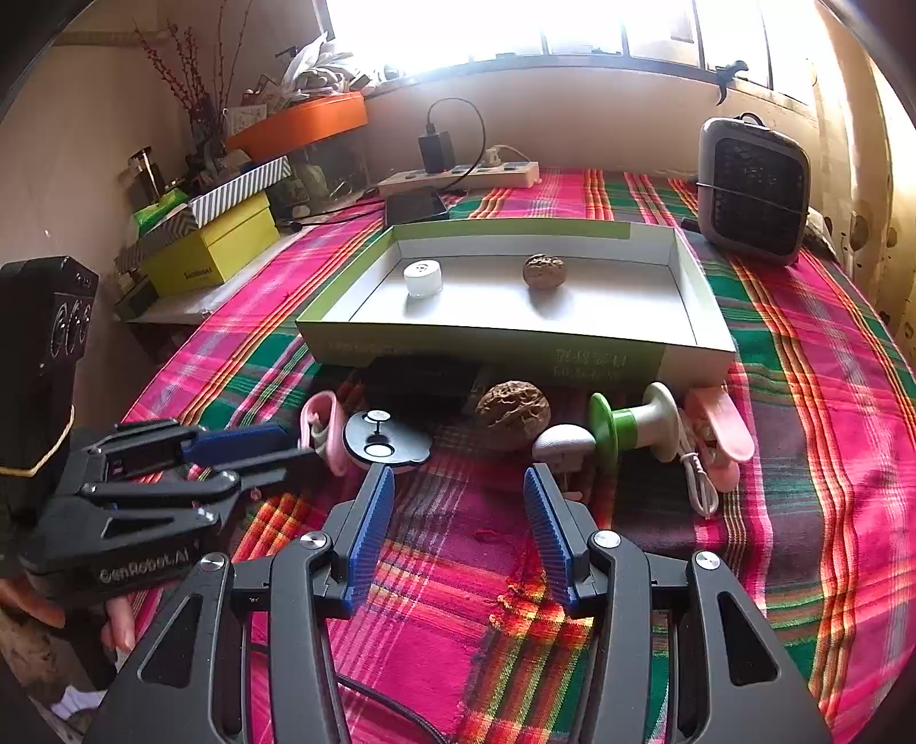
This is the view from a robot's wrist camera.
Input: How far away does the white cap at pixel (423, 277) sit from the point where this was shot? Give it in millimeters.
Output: It's roughly 243 millimeters from the lens.
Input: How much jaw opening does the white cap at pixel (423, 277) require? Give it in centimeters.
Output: That'd be about 2.7 centimeters.
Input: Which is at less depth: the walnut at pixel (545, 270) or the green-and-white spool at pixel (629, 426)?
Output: The green-and-white spool, it seems.
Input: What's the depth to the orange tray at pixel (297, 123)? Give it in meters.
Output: About 0.421 meters from the camera.
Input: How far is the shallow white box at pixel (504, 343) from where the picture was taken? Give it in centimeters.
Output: The shallow white box at pixel (504, 343) sits about 16.2 centimeters away.
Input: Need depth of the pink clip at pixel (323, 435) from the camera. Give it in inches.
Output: About 6.3 inches from the camera.
